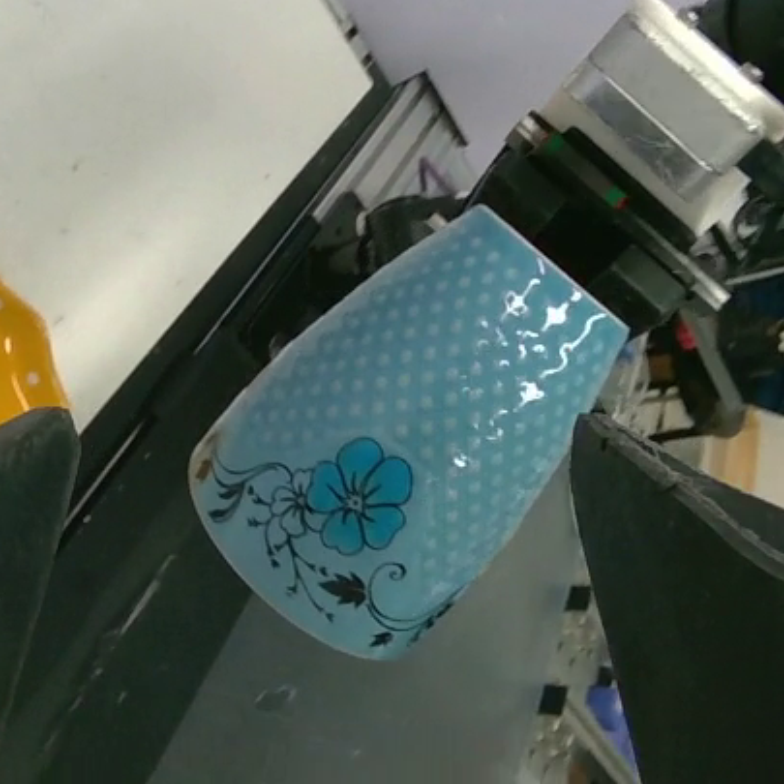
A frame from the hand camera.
- What does the blue flowered mug measure across in mm?
- I'd put it at 71 mm.
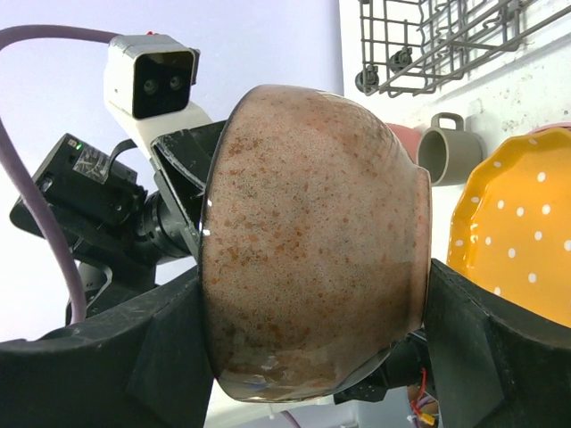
- What does the terracotta bowl @ [315, 225] measure across in mm?
- I'd put it at 69 mm.
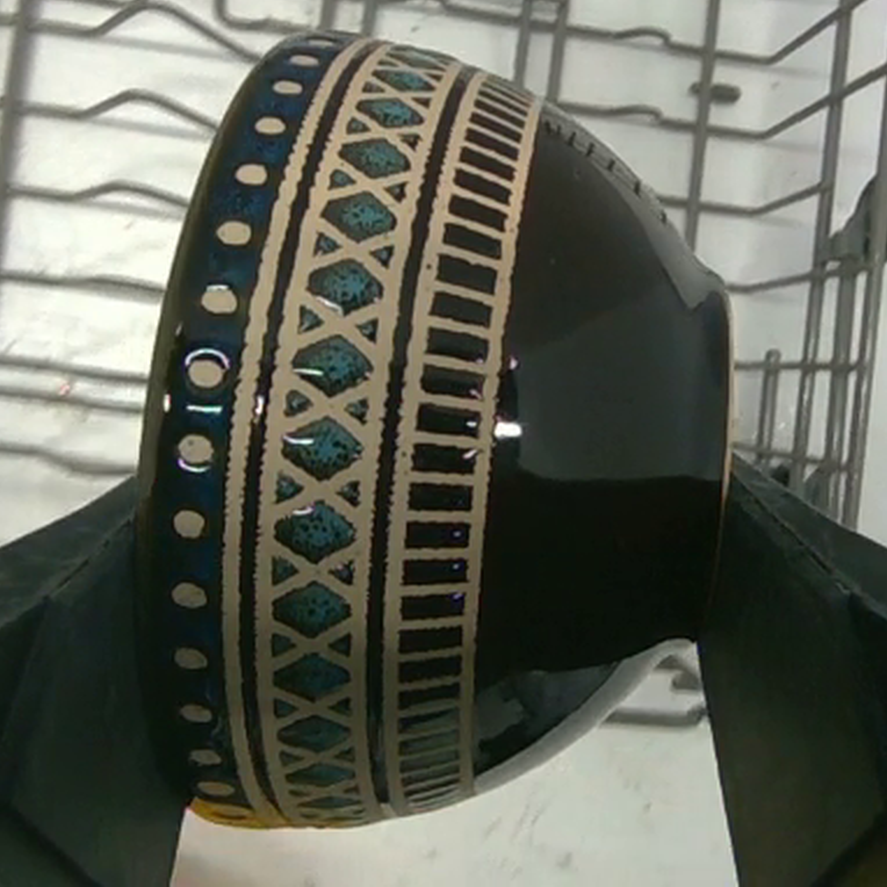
- What does the dark bowl measure across in mm?
- I'd put it at 65 mm.
